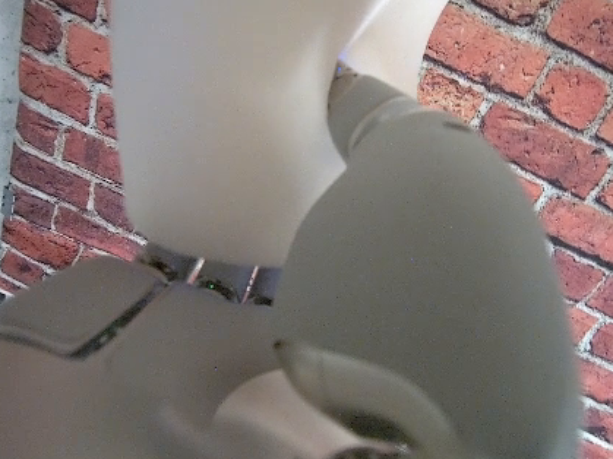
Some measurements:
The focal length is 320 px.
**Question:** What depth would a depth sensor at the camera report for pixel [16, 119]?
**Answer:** approximately 0.559 m

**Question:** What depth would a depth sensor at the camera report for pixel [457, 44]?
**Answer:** approximately 0.431 m

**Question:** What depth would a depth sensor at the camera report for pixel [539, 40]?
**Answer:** approximately 0.423 m

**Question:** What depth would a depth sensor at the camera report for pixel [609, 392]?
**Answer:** approximately 0.594 m

